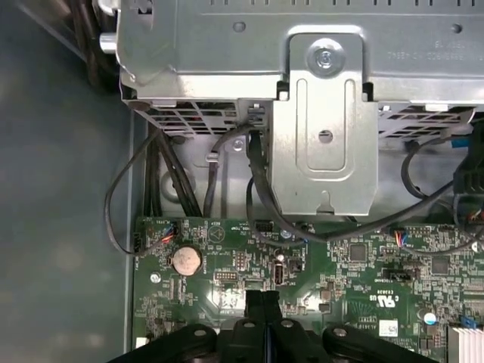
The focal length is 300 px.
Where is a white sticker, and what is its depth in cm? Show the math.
Position in the image: (389, 327)
Endpoints: (379, 328), (398, 328)
Size in the image = 398 - 379 = 19 px
Real size ~ 1.3 cm
Depth = focal length * real size / size in the image = 300 * 1.3 / 19 = 20.5 cm
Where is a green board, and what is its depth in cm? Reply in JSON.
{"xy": [360, 281], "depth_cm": 21.3}
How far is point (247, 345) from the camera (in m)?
0.096
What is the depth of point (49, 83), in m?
0.126
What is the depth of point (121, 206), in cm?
20.2
